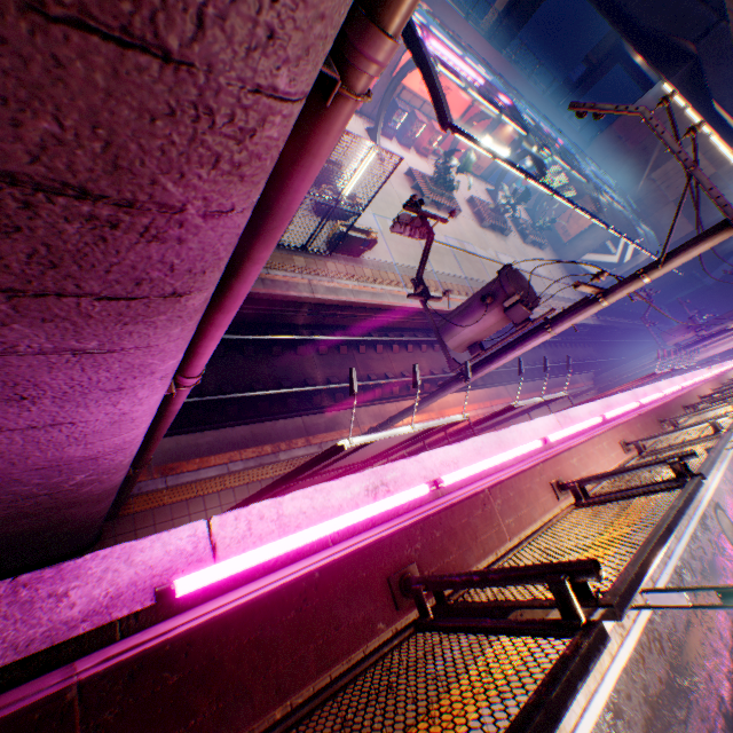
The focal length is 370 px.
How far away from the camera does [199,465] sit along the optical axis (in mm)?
8719

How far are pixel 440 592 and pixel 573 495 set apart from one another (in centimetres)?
234

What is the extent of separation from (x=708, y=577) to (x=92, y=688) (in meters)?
11.6

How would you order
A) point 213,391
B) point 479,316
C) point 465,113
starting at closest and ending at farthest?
point 479,316 → point 213,391 → point 465,113

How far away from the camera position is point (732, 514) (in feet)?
37.5

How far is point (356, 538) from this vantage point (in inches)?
118

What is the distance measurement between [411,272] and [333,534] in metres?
16.8

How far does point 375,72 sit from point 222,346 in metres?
11.5

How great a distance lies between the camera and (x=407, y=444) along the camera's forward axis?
7.06m

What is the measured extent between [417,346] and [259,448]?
1045 cm

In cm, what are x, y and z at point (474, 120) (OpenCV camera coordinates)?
(757, -1718, 2562)

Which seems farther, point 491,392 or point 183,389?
point 491,392

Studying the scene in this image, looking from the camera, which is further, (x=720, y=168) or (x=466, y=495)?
(x=720, y=168)

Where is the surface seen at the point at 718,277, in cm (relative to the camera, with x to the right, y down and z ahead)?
(6162, -1553, 6412)

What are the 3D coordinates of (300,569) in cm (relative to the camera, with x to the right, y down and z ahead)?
(-42, 130, 235)

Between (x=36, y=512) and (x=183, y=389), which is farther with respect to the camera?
(x=36, y=512)

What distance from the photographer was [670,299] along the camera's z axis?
60125 millimetres

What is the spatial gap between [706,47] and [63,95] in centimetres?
3319

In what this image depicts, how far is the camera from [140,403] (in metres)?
2.14

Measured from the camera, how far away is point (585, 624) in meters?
1.52

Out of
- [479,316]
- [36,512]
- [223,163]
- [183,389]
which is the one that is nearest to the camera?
[223,163]

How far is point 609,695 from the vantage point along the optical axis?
480 cm

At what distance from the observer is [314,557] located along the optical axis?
9.17 ft
